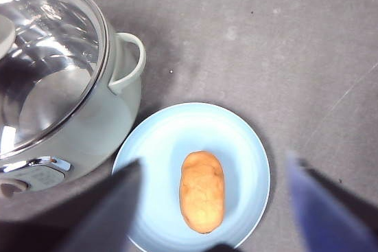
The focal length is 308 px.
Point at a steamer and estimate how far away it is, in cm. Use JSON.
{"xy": [96, 127], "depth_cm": 34.3}
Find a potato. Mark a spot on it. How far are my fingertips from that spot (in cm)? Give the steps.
Where the fingertips would meet: pixel (217, 164), depth ~ 13.4 cm
Potato: pixel (203, 190), depth ~ 34.5 cm
Forward = object depth - fingertip depth = 34.5 - 13.4 = 21.1 cm
Right of the fingertips ~ -1.6 cm
Down from the fingertips ~ 7.0 cm
Total distance = sqrt(forward**2 + right**2 + down**2) = sqrt(21.1**2 + (-1.6)**2 + 7.0**2) = 22.3 cm
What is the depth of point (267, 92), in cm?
45.4
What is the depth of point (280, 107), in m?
0.444
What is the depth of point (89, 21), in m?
0.378
